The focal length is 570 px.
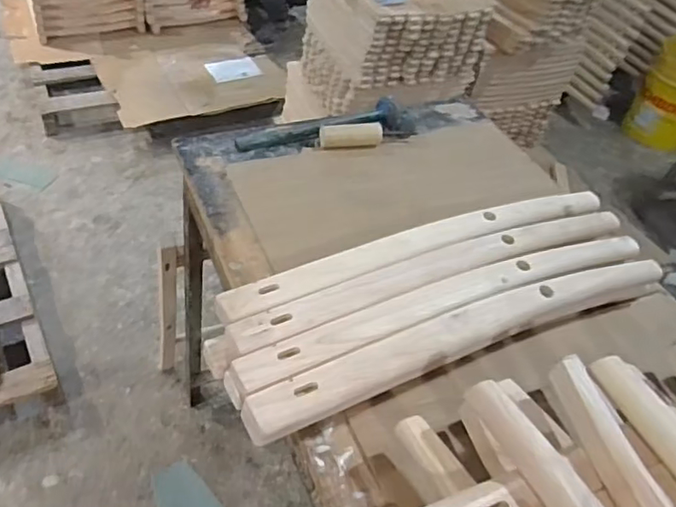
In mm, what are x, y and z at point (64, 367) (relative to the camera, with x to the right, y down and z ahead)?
(-765, 319, 1498)

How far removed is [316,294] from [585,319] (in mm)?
397

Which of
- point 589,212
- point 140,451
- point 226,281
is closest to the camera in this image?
point 226,281

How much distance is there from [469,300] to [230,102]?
71.39 inches

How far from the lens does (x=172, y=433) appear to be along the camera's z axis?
1429mm

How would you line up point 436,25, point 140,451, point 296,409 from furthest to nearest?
point 436,25 → point 140,451 → point 296,409

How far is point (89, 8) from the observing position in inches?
96.63

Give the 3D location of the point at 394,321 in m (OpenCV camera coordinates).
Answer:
(0.062, 0.081, 0.697)

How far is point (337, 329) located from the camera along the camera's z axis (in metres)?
0.68

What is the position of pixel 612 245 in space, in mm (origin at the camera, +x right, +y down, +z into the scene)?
(373, -10, 871)

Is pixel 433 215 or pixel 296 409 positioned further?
pixel 433 215

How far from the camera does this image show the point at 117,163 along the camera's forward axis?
2094mm

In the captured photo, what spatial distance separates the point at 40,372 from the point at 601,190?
7.470 feet

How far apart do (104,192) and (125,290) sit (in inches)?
18.47

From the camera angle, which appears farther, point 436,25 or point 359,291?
point 436,25

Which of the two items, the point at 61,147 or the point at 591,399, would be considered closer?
the point at 591,399

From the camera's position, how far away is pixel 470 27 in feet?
5.80

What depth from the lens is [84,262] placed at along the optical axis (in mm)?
1753

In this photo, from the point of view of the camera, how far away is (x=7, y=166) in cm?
203.1

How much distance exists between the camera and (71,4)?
2.39 meters

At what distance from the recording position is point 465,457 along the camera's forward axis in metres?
0.66

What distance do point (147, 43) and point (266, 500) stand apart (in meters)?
2.07

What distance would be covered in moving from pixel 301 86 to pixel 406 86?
1.375 ft
